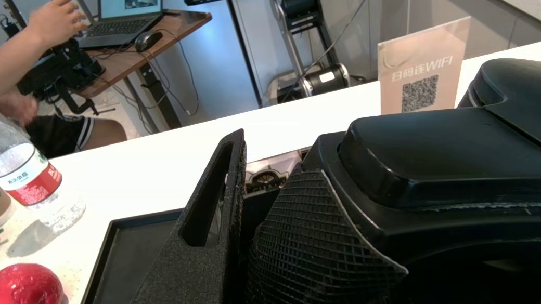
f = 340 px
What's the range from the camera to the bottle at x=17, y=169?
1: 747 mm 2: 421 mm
2
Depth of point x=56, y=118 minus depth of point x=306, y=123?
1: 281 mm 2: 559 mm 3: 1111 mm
2
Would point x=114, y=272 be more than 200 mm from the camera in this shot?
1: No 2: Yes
2
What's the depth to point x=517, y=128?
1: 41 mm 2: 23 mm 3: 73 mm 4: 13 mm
3
